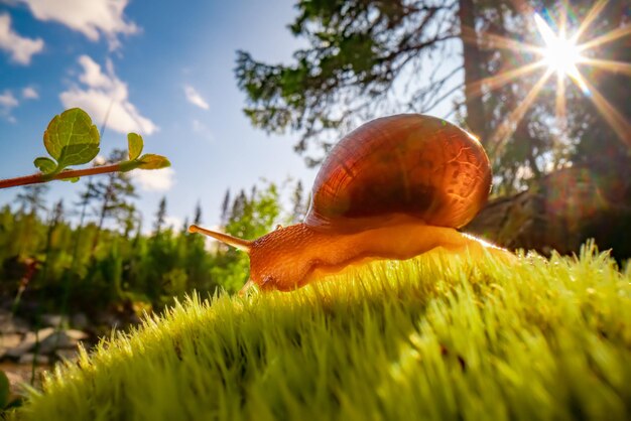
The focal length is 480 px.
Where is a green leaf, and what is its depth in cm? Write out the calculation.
Position in the image: (72, 138)
Opposite edges: (72, 164), (73, 108)
Apparent span = sqrt((73 - 72)**2 + (164 - 108)**2) = 56 px
Real span ~ 1.0 cm
Depth = focal length * real span / apparent span = 480 * 1.0 / 56 = 8.6 cm
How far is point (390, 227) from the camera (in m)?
0.125
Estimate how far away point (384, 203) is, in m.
0.119
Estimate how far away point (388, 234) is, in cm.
12.3
